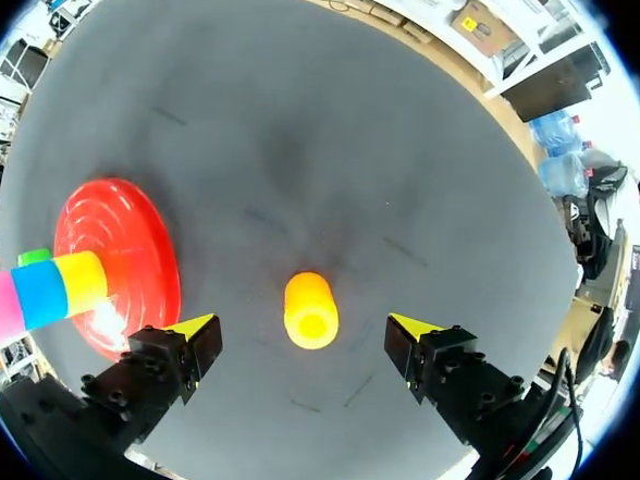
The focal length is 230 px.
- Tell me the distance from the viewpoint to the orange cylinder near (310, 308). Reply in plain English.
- About 10.9 centimetres.
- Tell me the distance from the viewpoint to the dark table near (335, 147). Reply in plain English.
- About 15.5 centimetres.
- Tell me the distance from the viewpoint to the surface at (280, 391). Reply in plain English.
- About 16.4 centimetres.
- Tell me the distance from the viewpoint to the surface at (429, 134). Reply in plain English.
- About 15.9 centimetres.
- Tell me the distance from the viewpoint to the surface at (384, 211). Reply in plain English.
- About 16.0 centimetres.
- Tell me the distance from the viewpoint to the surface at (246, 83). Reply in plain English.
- About 14.5 centimetres.
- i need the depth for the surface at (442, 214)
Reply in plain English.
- Estimated at 16.4 centimetres.
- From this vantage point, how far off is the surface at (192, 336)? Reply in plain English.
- The surface at (192, 336) sits about 7.6 centimetres away.
